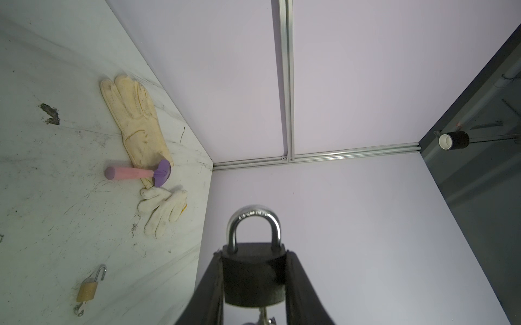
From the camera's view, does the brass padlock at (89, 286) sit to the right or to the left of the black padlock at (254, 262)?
left

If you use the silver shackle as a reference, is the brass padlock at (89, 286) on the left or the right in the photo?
left

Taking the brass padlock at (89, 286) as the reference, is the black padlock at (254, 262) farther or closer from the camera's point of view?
closer

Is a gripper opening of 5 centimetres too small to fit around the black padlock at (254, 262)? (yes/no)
no

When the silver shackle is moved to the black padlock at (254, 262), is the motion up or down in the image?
down

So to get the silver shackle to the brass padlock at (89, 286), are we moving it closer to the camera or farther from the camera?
farther

